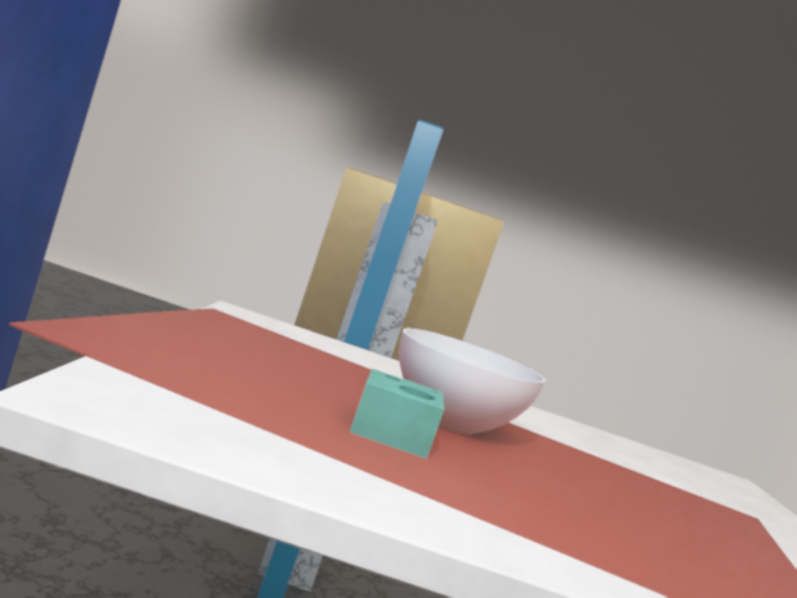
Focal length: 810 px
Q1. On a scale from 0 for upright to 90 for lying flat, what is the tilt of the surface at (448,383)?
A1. 18°

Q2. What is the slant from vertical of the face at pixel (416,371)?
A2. 22°

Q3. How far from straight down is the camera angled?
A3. 85°

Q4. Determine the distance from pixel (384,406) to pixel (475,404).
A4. 122 mm

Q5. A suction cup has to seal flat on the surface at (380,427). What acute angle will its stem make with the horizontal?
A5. 0°

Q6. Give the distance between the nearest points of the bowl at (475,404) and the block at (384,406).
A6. 19 mm

